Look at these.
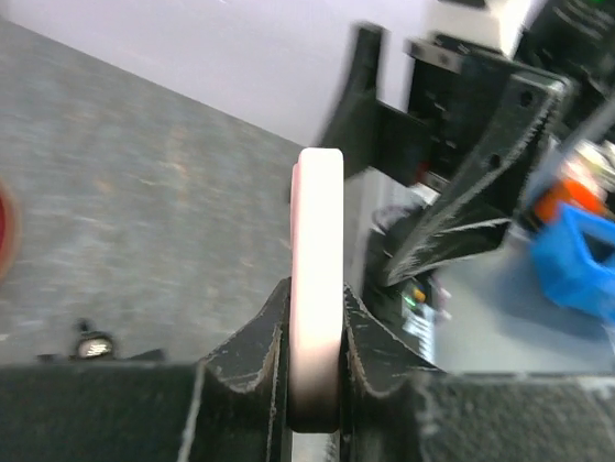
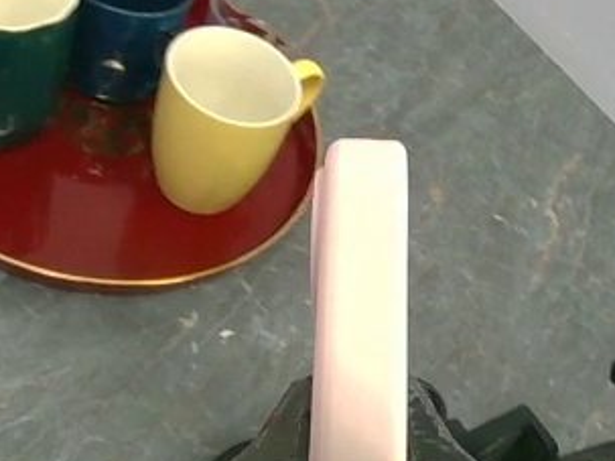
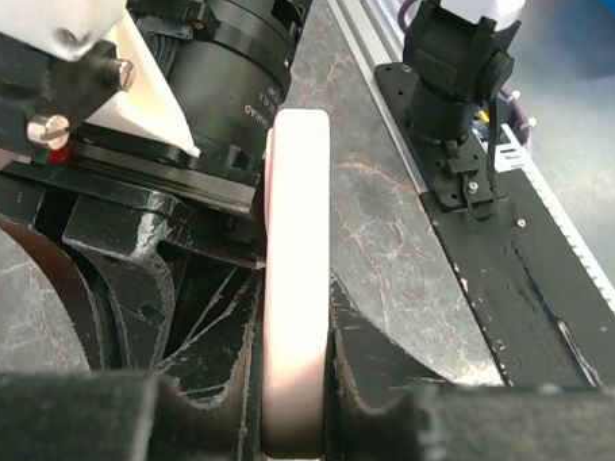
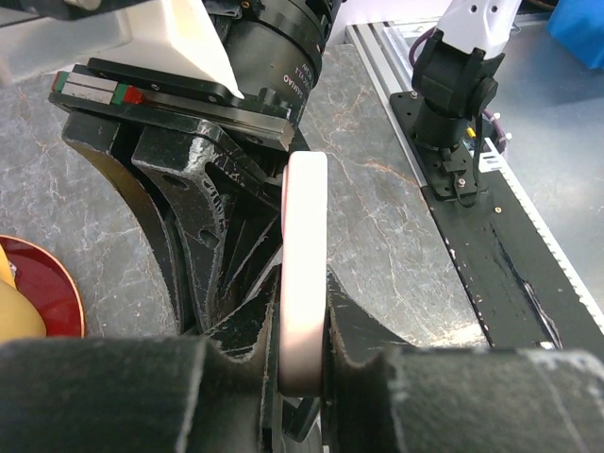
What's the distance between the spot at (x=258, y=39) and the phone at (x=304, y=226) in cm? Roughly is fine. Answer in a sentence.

The Euclidean distance from the spot at (x=258, y=39) to the phone at (x=304, y=226) measures 8 cm.

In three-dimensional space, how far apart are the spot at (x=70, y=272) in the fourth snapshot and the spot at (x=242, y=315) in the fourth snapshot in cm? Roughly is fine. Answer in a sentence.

A straight line from the spot at (x=70, y=272) in the fourth snapshot to the spot at (x=242, y=315) in the fourth snapshot would be 39 cm long.

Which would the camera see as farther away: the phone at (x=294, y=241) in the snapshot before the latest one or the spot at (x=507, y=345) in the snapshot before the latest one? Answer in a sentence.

Of the phone at (x=294, y=241) in the snapshot before the latest one and the spot at (x=507, y=345) in the snapshot before the latest one, the one farther from the camera is the spot at (x=507, y=345) in the snapshot before the latest one.

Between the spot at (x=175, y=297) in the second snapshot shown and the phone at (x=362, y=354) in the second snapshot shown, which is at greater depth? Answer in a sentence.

Out of the spot at (x=175, y=297) in the second snapshot shown and the phone at (x=362, y=354) in the second snapshot shown, the one further from the camera is the spot at (x=175, y=297) in the second snapshot shown.

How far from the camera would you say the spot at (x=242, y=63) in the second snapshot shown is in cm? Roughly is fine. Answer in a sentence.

The depth of the spot at (x=242, y=63) in the second snapshot shown is 51 cm.

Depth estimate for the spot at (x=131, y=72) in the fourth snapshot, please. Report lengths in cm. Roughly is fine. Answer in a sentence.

From the lens, the spot at (x=131, y=72) in the fourth snapshot is about 11 cm away.

